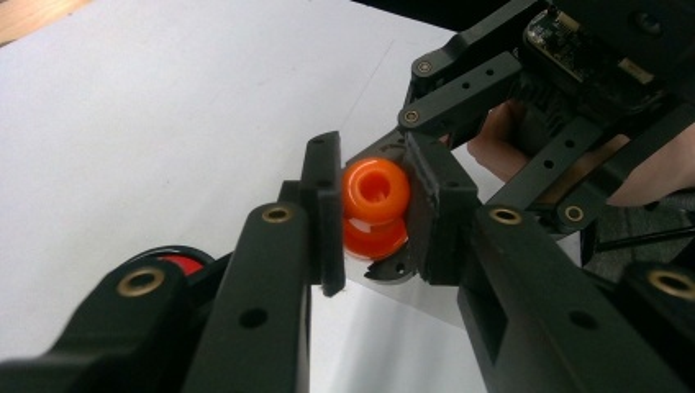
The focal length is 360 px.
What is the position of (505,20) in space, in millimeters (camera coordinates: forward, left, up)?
(137, -61, 69)

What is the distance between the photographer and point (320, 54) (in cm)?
35.8

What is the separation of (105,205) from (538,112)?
248mm

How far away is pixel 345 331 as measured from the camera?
0.20 m

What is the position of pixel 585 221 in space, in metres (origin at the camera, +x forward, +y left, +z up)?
(0.113, -0.076, -0.008)

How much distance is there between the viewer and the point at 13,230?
8.14 inches

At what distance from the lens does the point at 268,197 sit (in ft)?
0.81

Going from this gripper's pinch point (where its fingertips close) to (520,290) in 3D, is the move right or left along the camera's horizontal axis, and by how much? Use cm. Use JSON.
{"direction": "right", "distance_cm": 2.3}

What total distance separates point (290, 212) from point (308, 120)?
231mm

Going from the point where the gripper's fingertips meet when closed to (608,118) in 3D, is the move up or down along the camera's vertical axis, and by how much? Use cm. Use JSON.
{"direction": "up", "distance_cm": 2.2}

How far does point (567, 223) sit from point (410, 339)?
119 millimetres

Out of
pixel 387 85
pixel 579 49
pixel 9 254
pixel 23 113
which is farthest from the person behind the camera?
pixel 387 85

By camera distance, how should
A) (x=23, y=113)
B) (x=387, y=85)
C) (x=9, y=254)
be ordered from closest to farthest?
(x=9, y=254)
(x=23, y=113)
(x=387, y=85)

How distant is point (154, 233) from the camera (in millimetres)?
219

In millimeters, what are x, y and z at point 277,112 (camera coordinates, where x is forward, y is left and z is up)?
(298, 59, 71)

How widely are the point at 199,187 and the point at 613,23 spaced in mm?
232

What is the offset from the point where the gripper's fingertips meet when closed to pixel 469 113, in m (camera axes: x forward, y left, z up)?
(0.035, -0.044, 0.029)

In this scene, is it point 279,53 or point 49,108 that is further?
point 279,53

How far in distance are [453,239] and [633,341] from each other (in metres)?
0.04

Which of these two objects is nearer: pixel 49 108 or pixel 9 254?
pixel 9 254

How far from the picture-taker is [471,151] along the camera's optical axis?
0.19 metres

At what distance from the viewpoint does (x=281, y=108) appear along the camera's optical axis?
302mm

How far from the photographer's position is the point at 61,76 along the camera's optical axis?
0.938ft

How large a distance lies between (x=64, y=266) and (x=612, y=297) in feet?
0.81

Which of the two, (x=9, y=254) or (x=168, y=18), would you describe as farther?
(x=168, y=18)

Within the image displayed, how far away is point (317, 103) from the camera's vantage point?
12.27 inches

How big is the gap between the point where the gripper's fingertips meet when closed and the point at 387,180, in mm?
9
